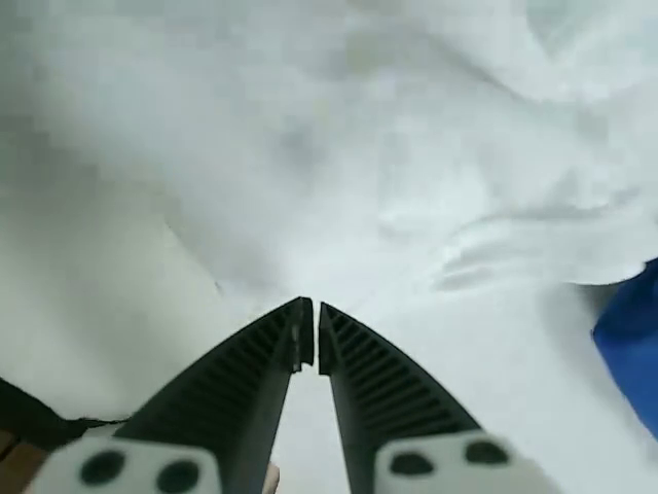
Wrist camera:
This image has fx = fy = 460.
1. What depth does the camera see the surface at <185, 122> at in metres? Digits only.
0.161
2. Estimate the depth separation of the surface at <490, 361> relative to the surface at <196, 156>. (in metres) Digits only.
0.038
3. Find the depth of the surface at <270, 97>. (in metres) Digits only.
0.154
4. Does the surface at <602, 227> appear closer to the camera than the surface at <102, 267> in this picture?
Yes
